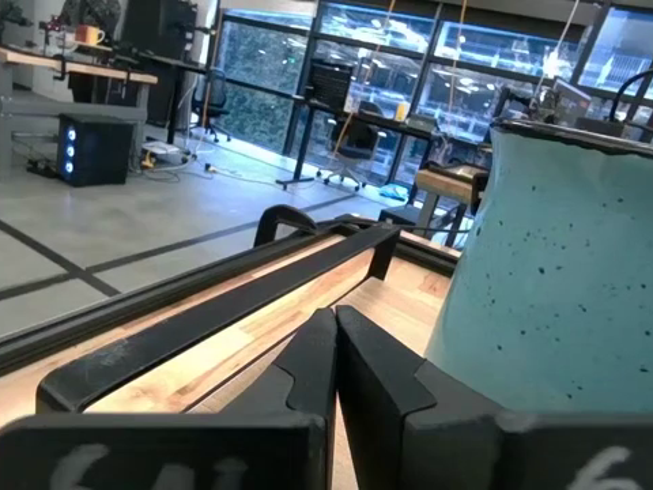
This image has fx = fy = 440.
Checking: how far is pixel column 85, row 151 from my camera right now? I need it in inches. 122.6 in or so.
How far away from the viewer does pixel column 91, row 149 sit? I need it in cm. 315.7 cm or so.
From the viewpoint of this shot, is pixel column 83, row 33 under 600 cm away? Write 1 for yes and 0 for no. 1
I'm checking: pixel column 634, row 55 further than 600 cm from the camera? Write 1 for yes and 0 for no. 0
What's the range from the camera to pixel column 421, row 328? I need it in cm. Looks like 55.3 cm.
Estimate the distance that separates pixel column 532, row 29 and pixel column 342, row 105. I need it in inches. Around 75.2 in.
